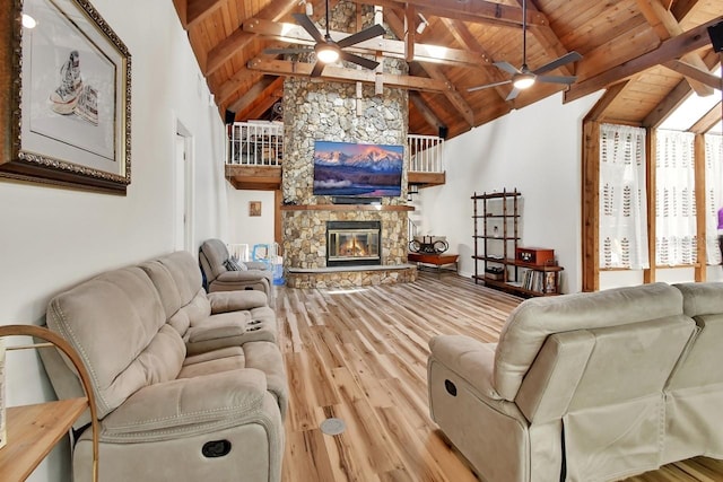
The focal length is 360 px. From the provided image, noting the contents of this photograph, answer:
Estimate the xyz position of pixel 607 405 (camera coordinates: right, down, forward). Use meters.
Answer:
(1.06, 0.71, 1.58)

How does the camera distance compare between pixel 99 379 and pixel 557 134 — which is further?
pixel 557 134

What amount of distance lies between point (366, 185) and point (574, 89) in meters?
3.78

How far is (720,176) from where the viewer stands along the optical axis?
5.96 metres

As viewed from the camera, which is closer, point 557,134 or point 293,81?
point 557,134

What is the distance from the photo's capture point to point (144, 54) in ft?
8.48

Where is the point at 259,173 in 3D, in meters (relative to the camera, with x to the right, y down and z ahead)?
(-2.10, -1.40, 7.49)

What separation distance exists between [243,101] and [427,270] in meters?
5.62

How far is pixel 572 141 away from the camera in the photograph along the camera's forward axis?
17.9 feet

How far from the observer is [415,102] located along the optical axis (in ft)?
29.6

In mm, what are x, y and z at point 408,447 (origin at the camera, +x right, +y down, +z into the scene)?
(263, 1158, 2037)

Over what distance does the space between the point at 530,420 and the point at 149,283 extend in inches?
78.0

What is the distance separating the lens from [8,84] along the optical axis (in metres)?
1.15

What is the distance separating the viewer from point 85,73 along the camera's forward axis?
169cm

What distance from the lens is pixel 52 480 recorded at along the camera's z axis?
4.49 ft

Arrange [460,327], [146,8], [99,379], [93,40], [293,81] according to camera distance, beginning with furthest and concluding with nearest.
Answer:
[293,81]
[460,327]
[146,8]
[93,40]
[99,379]

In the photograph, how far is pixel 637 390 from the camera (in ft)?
5.25

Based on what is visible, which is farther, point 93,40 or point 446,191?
point 446,191

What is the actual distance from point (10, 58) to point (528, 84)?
4905 millimetres

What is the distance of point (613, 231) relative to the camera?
18.0 feet

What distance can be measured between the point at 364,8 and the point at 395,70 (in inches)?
50.7

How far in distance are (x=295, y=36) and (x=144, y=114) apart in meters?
3.60

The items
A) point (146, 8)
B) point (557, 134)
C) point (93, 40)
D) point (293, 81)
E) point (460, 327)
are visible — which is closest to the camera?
point (93, 40)
